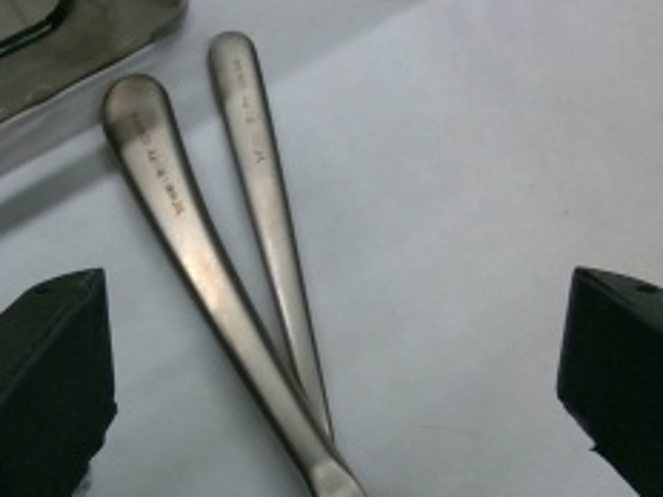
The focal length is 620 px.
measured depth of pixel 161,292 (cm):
15.0
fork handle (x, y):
264,175
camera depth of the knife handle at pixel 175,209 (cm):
15.2
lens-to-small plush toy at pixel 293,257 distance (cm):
Not in the image
